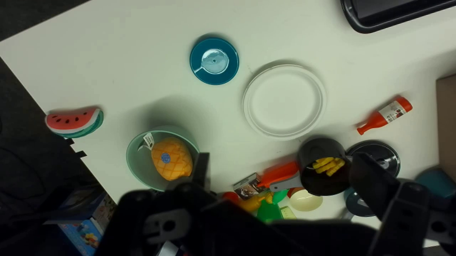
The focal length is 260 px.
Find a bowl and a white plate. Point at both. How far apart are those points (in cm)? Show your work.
Bowl: at (140, 163), depth ≈ 59.1 cm
White plate: at (284, 102), depth ≈ 56.4 cm
Offset in the image plane ≈ 34.7 cm
Depth offset = 59.1 − 56.4 = 2.7 cm
Distance = √(offset in the image plane² + depth offset²) = √(34.7² + 2.7²) = 34.8 cm
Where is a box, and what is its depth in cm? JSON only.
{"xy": [246, 188], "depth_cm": 67.7}
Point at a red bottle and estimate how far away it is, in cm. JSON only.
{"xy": [399, 107], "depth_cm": 52.5}
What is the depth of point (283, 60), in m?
0.520
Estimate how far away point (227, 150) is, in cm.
64.2
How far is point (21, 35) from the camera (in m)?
0.523
